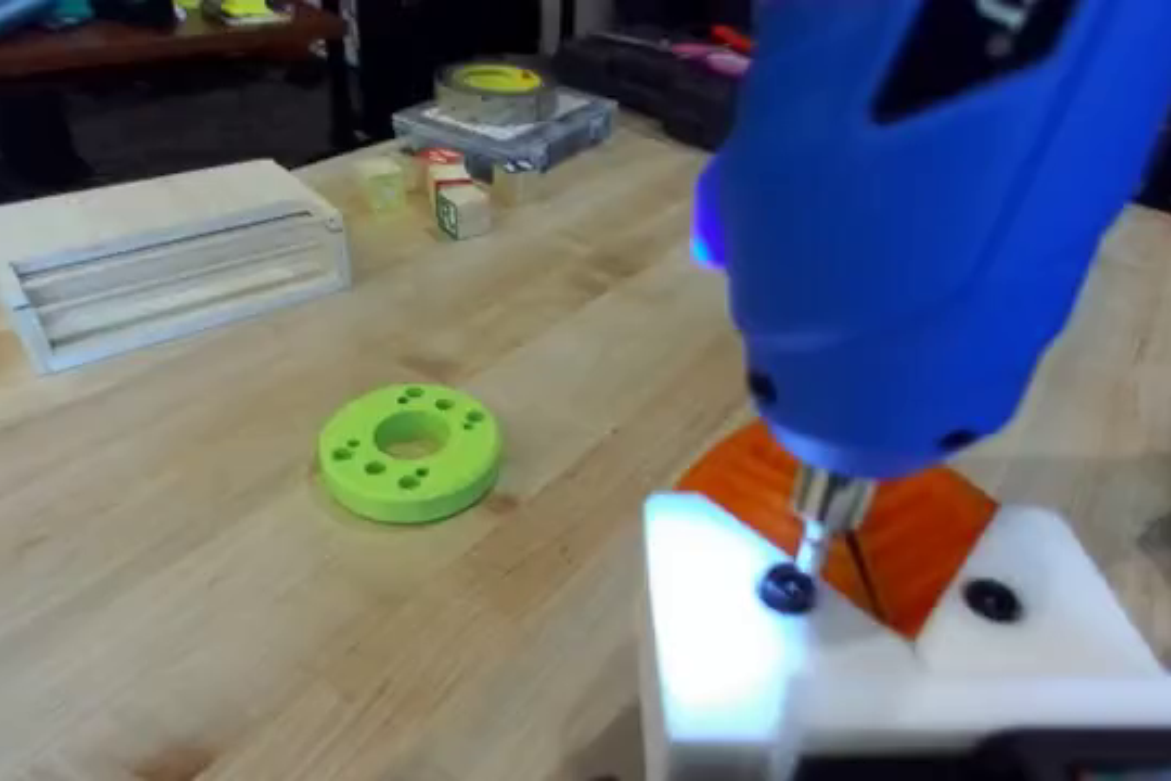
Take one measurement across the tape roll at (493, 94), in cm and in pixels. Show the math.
Physical span ≈ 10.7 cm
Edges: (436, 93), (554, 93)
Span in pixels = 554 - 436 = 118 px
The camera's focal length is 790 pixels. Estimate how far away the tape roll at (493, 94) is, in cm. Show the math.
Distance = focal length * physical span / span in pixels = 790 * 10.7 / 118 = 71.6 cm
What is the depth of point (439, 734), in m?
0.296
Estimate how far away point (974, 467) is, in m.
0.452
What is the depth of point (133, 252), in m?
0.464
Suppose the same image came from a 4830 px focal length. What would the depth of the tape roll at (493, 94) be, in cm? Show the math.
Distance = focal length * physical span / span in pixels = 4830 * 10.7 / 118 = 438.0 cm
